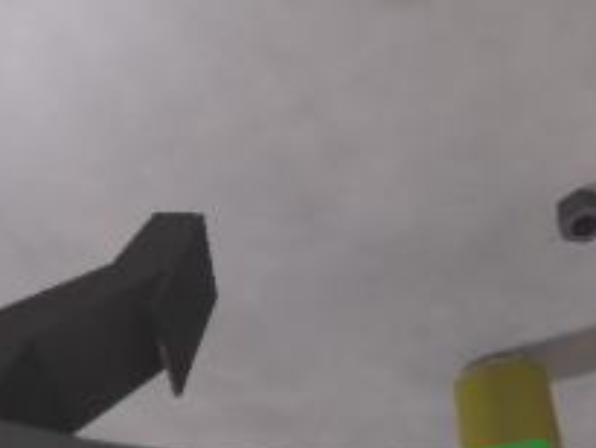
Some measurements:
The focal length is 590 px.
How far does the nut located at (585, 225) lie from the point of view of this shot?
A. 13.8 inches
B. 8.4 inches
B

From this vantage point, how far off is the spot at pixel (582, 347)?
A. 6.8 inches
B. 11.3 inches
B

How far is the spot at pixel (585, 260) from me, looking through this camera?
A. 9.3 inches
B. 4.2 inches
A

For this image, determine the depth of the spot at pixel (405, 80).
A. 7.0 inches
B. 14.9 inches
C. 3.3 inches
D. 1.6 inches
A

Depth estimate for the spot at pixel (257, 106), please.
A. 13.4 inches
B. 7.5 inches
B

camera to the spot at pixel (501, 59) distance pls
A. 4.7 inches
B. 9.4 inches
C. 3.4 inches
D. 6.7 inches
D

